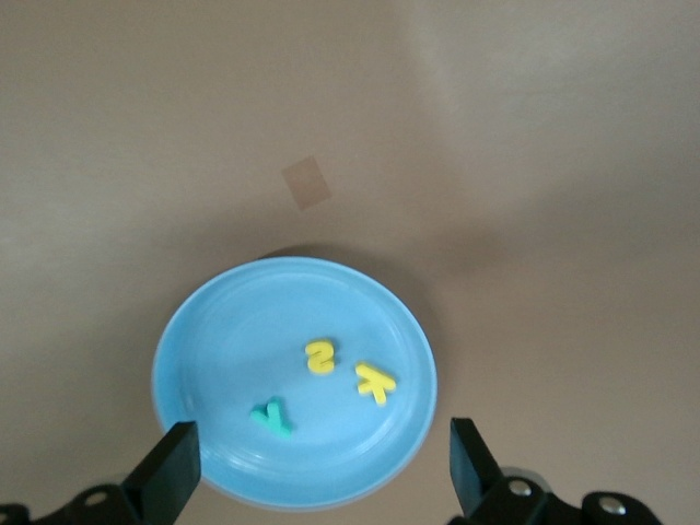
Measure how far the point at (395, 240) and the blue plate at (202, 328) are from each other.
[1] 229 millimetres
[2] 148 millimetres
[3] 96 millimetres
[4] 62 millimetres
[2]
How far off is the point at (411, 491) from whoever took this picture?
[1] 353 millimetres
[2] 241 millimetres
[1]
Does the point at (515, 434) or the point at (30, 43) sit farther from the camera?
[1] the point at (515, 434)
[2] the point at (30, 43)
[1]
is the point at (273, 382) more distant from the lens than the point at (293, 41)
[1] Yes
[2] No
[1]
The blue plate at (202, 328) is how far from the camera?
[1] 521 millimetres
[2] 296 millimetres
[2]
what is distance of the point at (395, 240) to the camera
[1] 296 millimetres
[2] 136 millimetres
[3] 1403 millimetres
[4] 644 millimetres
[1]
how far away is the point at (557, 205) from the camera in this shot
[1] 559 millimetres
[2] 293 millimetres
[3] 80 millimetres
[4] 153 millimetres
[2]
